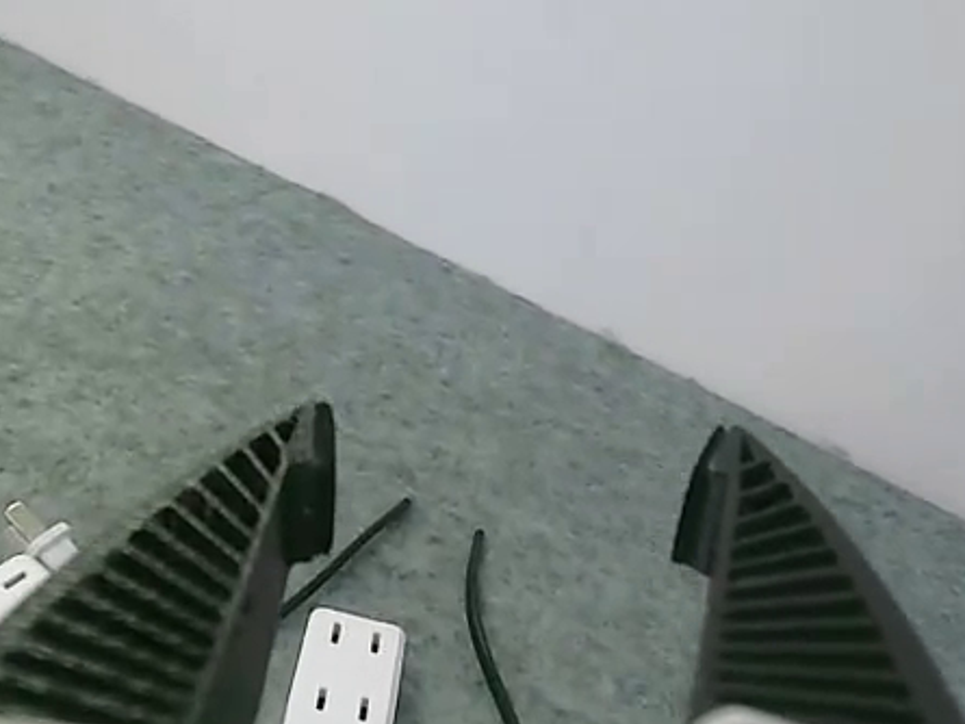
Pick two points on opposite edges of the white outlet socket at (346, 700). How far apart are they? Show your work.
True span ≈ 2.9 cm
Edge pixels: (291, 690), (396, 709)
Apparent span = √((396 - 291)² + (709 - 690)²) = 107 px
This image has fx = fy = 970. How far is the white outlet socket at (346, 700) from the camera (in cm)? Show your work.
Distance = focal length × true span / apparent span = 970 × 2.9 / 107 = 26.3 cm
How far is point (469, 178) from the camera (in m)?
0.544
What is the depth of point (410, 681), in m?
0.304
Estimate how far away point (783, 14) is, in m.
0.439
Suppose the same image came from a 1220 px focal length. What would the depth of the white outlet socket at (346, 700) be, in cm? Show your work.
Distance = focal length × true span / apparent span = 1220 × 2.9 / 107 = 33.1 cm
